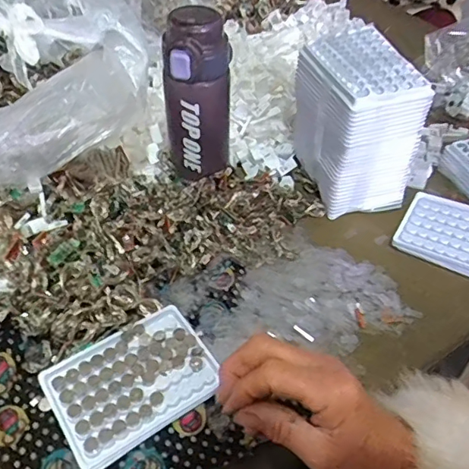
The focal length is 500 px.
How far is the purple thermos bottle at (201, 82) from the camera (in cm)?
53.6
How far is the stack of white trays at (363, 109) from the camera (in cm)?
56.4
